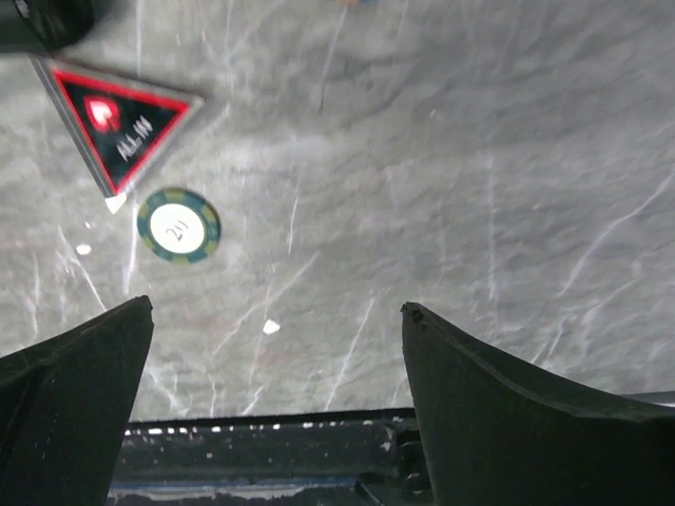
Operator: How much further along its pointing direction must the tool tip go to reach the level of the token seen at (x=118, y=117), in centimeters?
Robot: 8.3 cm
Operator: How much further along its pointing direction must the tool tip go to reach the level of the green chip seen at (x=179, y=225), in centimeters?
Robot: 7.0 cm
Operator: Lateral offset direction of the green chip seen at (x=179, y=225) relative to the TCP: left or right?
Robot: Left
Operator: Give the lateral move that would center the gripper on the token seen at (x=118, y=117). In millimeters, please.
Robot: Left: 66 mm
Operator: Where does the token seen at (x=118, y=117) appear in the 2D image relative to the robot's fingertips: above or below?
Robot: Above
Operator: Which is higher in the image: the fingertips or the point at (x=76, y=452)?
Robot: The fingertips
